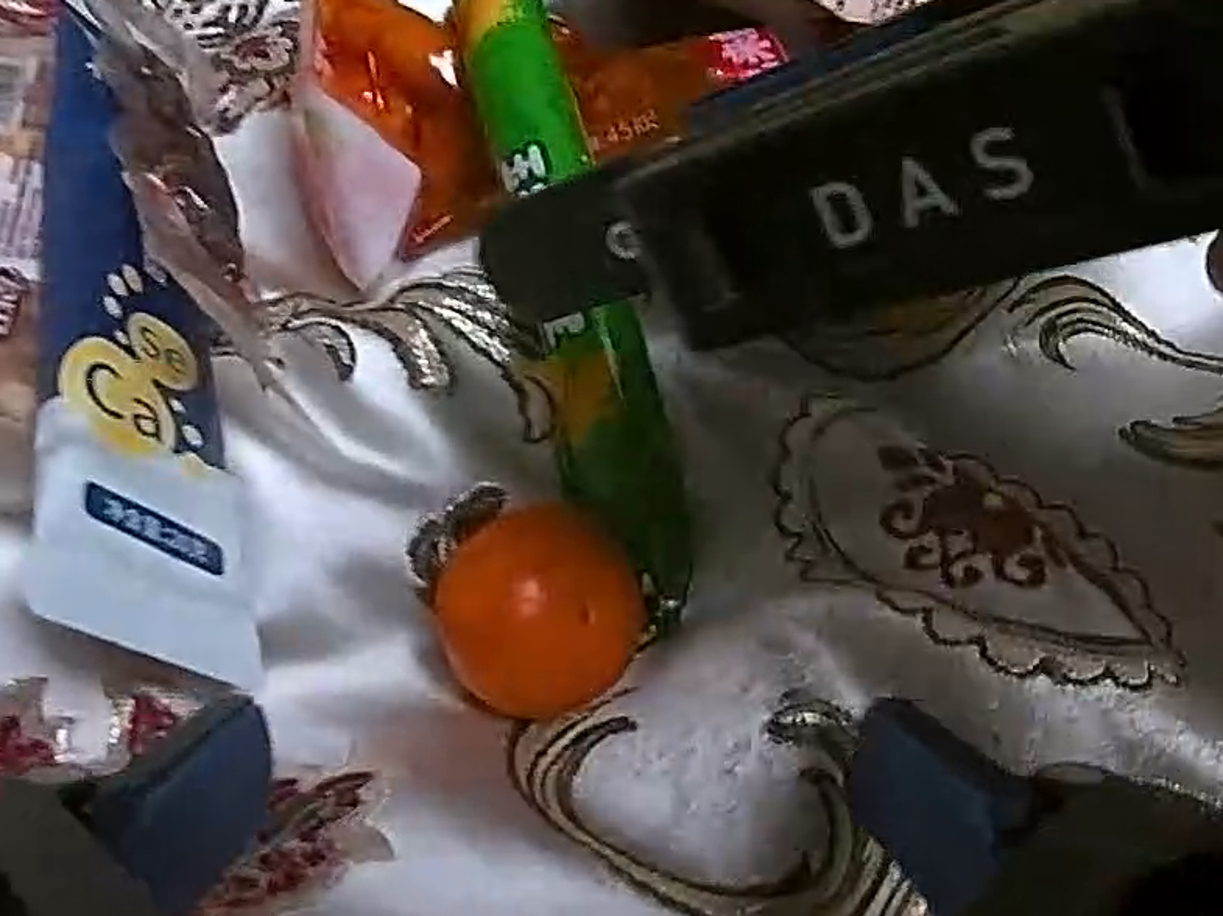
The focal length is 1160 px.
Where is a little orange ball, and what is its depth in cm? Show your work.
Position in the image: (536, 609)
Edges: (442, 656), (630, 568)
Apparent size = sqrt((630 - 442)**2 + (656 - 568)**2) = 208 px
Actual size ~ 3.3 cm
Depth = focal length * actual size / apparent size = 1160 * 3.3 / 208 = 18.4 cm
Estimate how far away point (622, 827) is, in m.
0.168
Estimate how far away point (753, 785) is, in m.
0.171
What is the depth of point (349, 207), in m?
0.219
